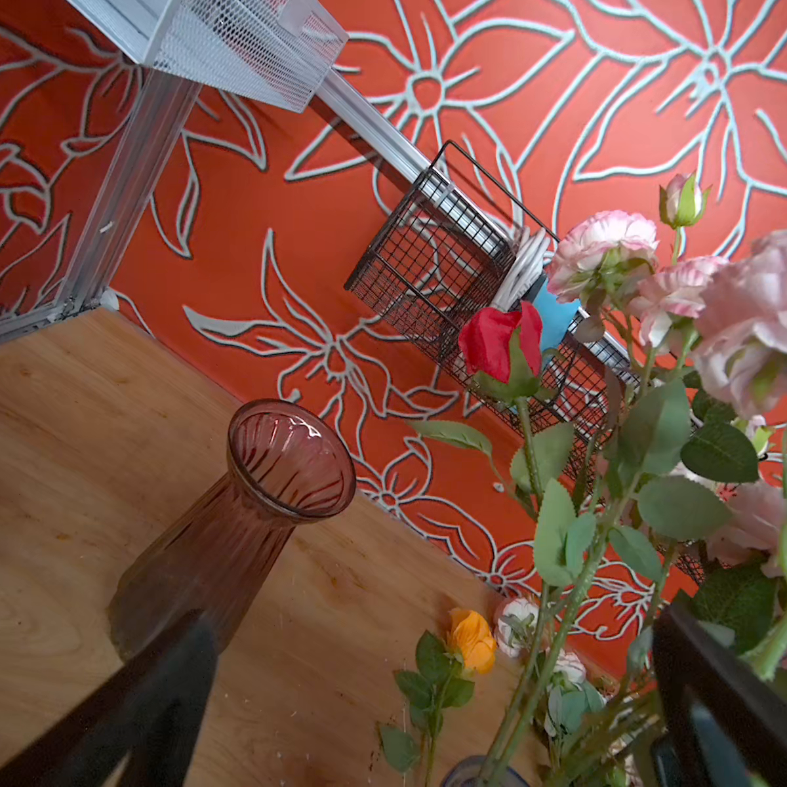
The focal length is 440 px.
If you read the image row by row starting at the top edge, which of the brown vase or the red rose near 487,332 comes up first? the red rose
If the image is covered over from the top downward, is the red rose near 487,332 hidden before the brown vase? yes
In the camera image, which way should you move to go from the red rose near 487,332 toward the brown vase, left or right? left
To carry the red rose near 487,332 over to the brown vase, should the arm head toward the left side of the frame? yes
